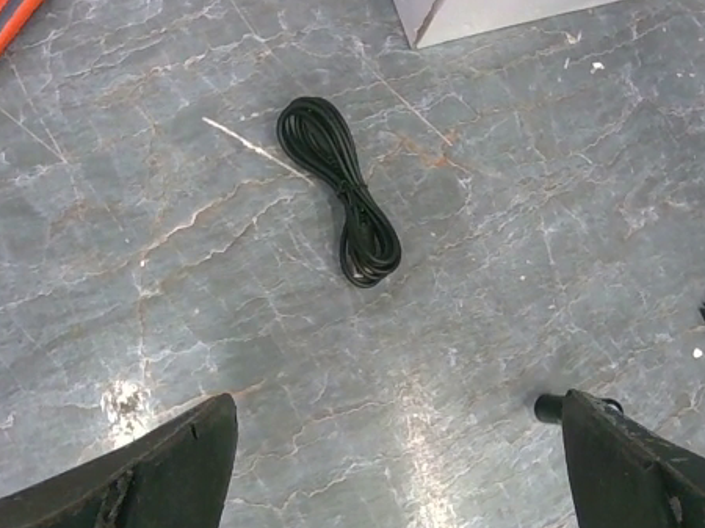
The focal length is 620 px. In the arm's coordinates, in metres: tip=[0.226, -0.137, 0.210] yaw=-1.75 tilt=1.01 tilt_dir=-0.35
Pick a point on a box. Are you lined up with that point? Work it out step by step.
Box: at (436, 14)
Spot straight below the gripper: (308, 403)
Error right in the picture ≈ 0.062 m
Error up in the picture ≈ 0.212 m
Picture right, in the arm's axes = (cos(yaw), sin(yaw)) = (cos(-1.75), sin(-1.75)) = (-0.178, -0.984)
Picture up, in the arm's axes = (-sin(yaw), cos(yaw)) = (0.984, -0.178)
Move = error right × picture right + error up × picture up = 0.062 × (-0.178, -0.984) + 0.212 × (0.984, -0.178) = (0.198, -0.099) m
New position = tip + move = (0.226, -0.137) + (0.198, -0.099) = (0.424, -0.236) m
Distance to move = √(0.198² + (-0.099)²) = 0.221 m
Lined up (within 0.02 m)? 0.221 ≥ 0.02, so no
